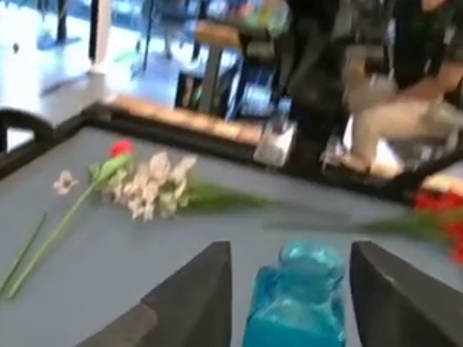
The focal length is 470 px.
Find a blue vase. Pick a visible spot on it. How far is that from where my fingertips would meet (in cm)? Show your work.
Where the fingertips would meet: pixel (292, 265), depth ~ 11.0 cm
Blue vase: pixel (291, 331), depth ~ 30.7 cm
Ahead = object depth - fingertip depth = 30.7 - 11.0 = 19.7 cm
Right of the fingertips ~ 1.8 cm
Down from the fingertips ~ 7.8 cm
Total distance = sqrt(ahead**2 + right**2 + down**2) = sqrt(19.7**2 + 1.8**2 + 7.8**2) = 21.3 cm
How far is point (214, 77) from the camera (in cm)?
210.6
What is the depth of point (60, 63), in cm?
404.5
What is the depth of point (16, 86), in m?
3.364
